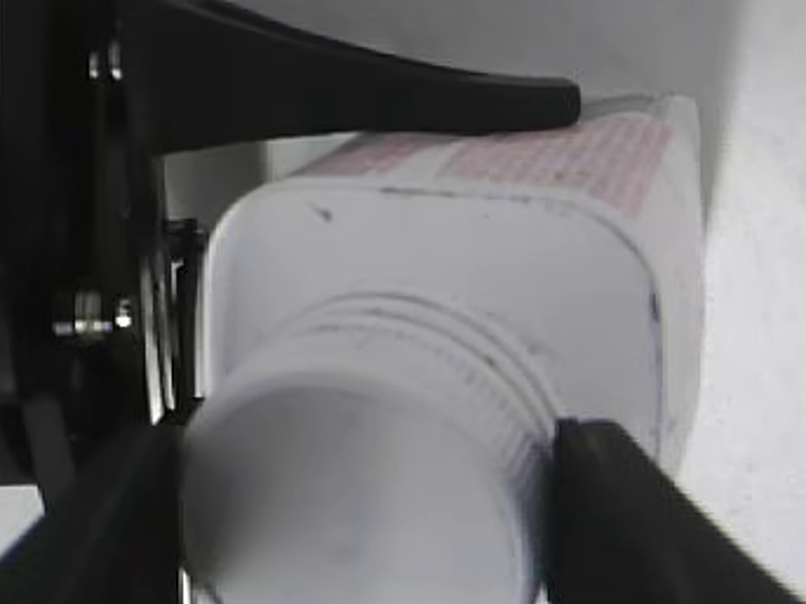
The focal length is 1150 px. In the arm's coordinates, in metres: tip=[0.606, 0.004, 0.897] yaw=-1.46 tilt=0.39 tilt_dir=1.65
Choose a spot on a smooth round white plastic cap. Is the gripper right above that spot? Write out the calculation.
Smooth round white plastic cap: pixel (358, 551)
Spot straight below the gripper: (370, 511)
Error right in the image ~ 0.001 m
Error up in the image ~ -0.002 m
Image right, in the arm's axes = (cos(yaw), sin(yaw)) = (cos(-1.46), sin(-1.46)) = (0.111, -0.994)
Image up, in the arm's axes = (-sin(yaw), cos(yaw)) = (0.994, 0.111)
Move = error right * image right + error up * image up = 0.001 * (0.111, -0.994) + (-0.002) * (0.994, 0.111) = (-0.002, -0.001) m
Target = tip + move = (0.606, 0.004) + (-0.002, -0.001) = (0.604, 0.003) m
Length of the move = sqrt((-0.002)**2 + (-0.001)**2) = 0.002 m
Lined up (within 0.02 m)? 0.002 < 0.02, so yes
